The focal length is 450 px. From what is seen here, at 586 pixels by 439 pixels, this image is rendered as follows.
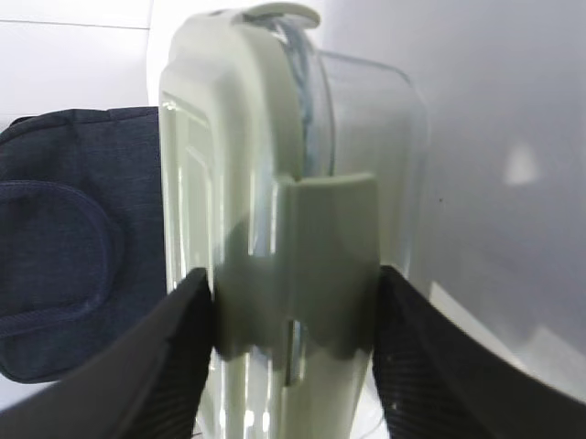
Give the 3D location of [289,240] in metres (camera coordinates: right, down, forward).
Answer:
(-0.001, 0.007, 0.085)

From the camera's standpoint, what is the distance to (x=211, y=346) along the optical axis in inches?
4.34

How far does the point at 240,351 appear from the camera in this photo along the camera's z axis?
103 millimetres

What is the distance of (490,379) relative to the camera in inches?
2.77

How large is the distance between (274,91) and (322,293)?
0.135 ft

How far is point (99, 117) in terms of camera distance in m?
0.417

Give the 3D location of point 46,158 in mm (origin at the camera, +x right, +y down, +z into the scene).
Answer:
(-213, -38, 389)

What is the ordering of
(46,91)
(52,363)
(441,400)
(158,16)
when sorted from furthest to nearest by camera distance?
(46,91), (158,16), (52,363), (441,400)

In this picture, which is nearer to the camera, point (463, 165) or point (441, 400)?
point (441, 400)

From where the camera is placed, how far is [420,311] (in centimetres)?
9.3

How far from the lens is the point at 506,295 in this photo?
0.353ft

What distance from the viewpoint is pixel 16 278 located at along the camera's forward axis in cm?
36.7

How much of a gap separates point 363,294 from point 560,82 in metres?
0.059

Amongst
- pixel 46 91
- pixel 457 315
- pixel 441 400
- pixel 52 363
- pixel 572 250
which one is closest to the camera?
pixel 441 400

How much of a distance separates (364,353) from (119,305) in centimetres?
31.7

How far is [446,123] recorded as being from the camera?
0.123m

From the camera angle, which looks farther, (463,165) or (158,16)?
(158,16)

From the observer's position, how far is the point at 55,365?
0.370m

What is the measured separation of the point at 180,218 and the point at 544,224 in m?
0.108

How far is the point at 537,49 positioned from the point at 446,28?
0.030m

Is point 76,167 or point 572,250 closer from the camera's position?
point 572,250

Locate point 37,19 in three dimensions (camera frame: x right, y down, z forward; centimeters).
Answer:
(-38.8, -27.6, 68.1)

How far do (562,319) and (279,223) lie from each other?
2.48 inches
